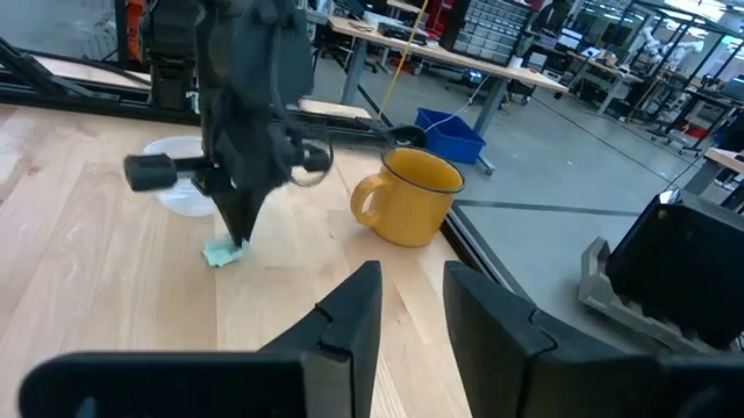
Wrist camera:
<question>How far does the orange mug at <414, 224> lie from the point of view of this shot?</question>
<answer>Depth: 46.2 centimetres.</answer>
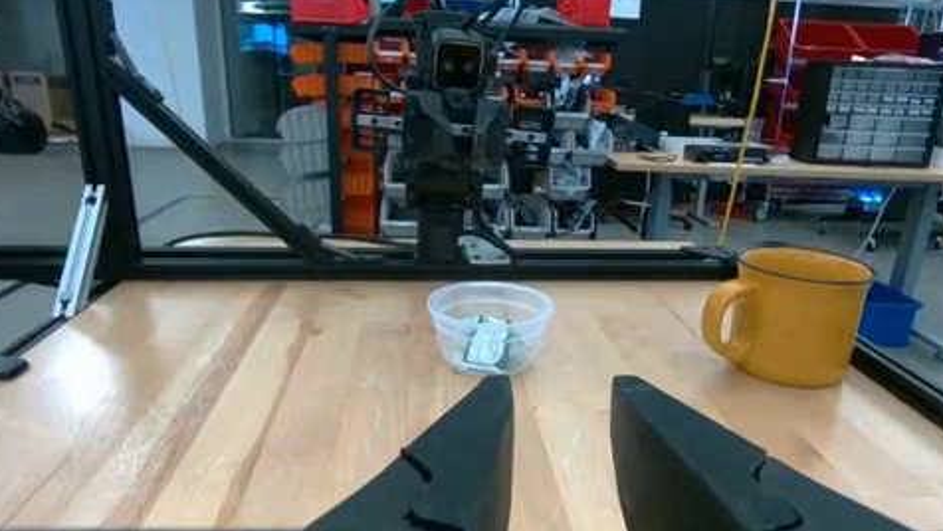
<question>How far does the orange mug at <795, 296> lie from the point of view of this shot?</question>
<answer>Depth: 50.0 centimetres.</answer>
